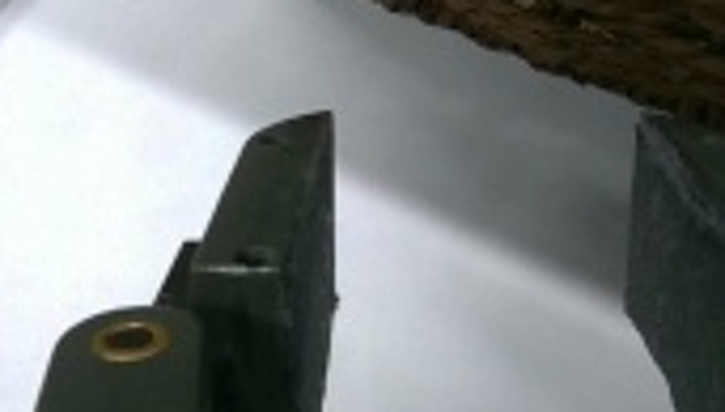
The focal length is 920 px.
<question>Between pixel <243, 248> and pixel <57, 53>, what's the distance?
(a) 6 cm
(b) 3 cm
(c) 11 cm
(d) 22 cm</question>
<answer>c</answer>
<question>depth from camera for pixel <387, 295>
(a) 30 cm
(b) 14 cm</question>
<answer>b</answer>
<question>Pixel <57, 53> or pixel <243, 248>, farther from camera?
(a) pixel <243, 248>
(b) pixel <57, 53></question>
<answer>b</answer>
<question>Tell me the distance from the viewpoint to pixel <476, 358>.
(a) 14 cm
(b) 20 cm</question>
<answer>a</answer>
